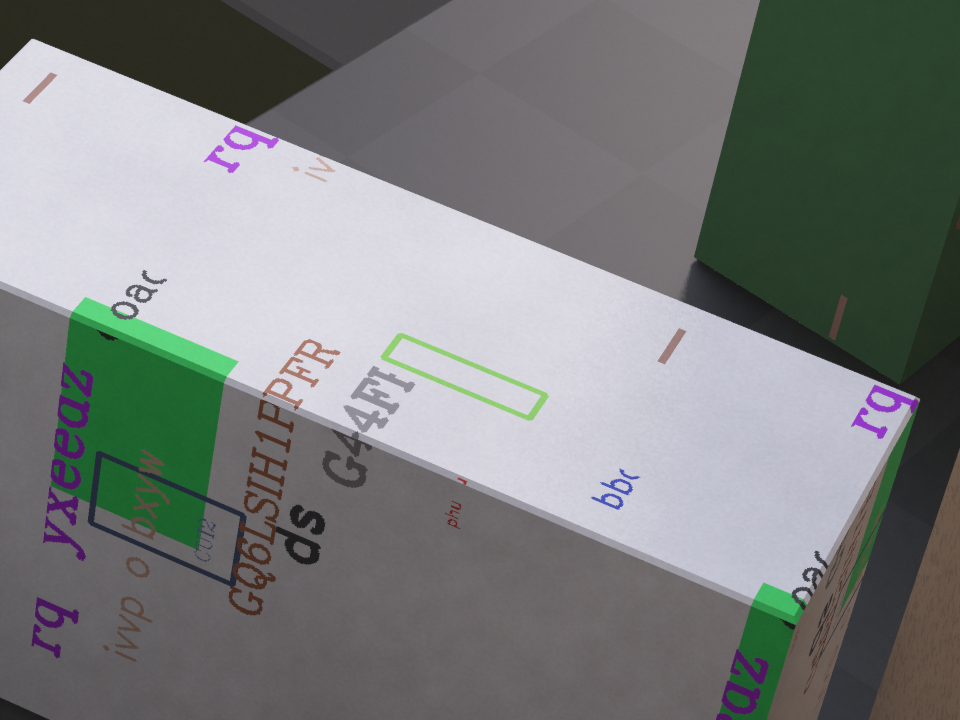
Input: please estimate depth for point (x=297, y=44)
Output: 201.4 cm
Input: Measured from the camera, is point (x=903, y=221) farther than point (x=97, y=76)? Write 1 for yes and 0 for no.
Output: 1
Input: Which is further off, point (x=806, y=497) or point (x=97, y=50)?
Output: point (x=97, y=50)
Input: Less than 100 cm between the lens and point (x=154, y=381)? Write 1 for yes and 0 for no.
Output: 1
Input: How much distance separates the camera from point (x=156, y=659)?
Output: 61.4 cm
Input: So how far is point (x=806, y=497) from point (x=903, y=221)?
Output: 16.1 cm
